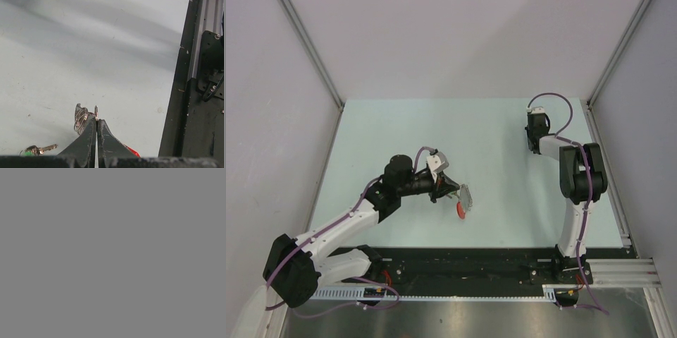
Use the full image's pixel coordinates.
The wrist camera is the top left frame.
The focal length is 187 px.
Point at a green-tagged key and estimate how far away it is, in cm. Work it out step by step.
Location: (37, 150)
Opposite edges: (21, 150), (52, 149)
Span in the image = √((52 − 21)² + (150 − 149)²) = 31 px
Physical span ≈ 5.0 cm
Depth = focal length × physical span / span in the image = 187 × 5.0 / 31 = 30.2 cm
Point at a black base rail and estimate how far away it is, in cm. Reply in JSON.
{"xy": [192, 129], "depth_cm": 37.4}
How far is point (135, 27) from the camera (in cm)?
47.6
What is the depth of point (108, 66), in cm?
41.2
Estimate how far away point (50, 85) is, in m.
0.370
